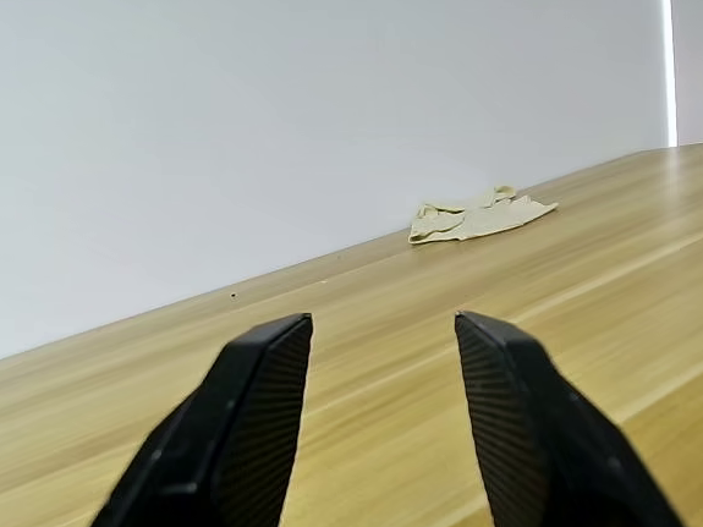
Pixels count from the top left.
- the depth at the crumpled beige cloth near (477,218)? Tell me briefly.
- The crumpled beige cloth near (477,218) has a depth from the camera of 0.605 metres.
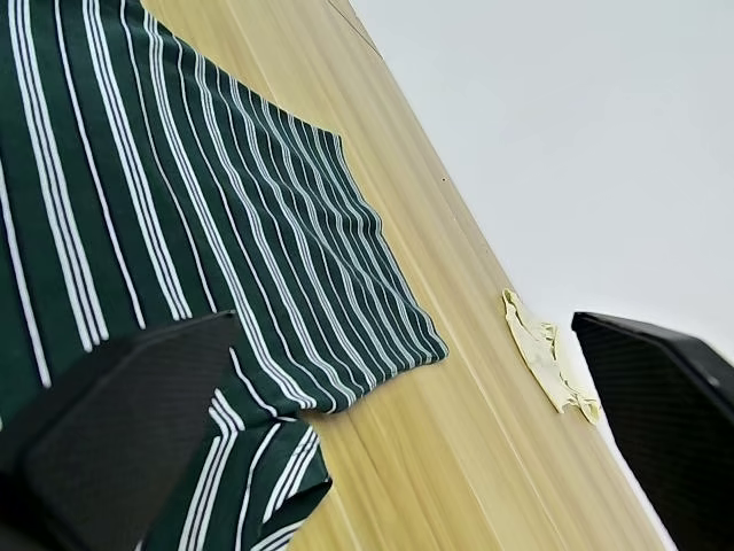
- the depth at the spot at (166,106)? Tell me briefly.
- The spot at (166,106) has a depth from the camera of 0.231 metres.
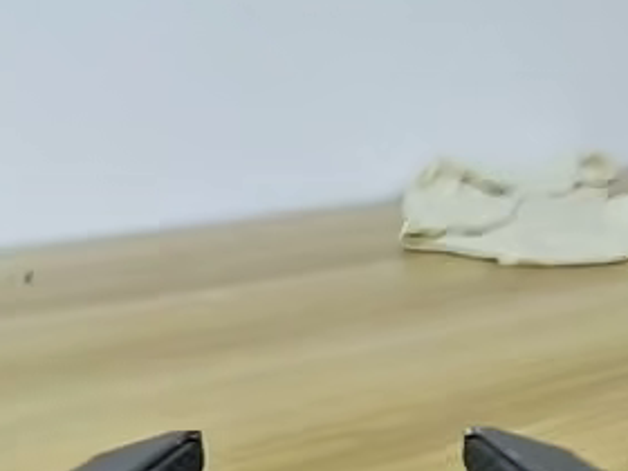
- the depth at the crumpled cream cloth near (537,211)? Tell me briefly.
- The crumpled cream cloth near (537,211) has a depth from the camera of 0.630 metres.
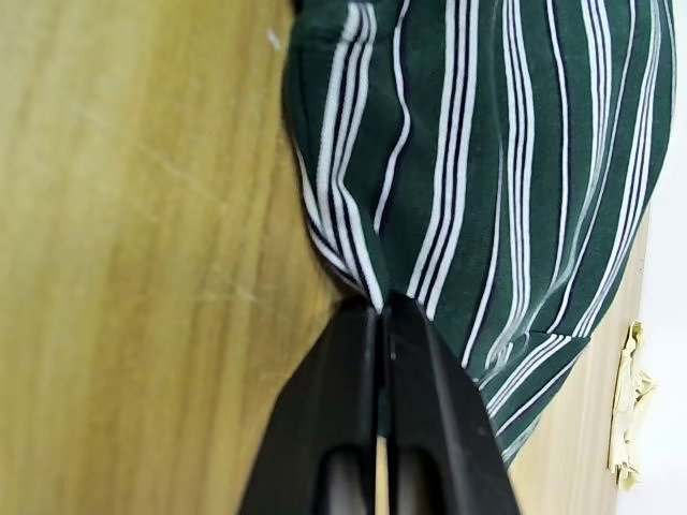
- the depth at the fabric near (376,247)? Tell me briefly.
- The fabric near (376,247) has a depth from the camera of 0.093 metres.
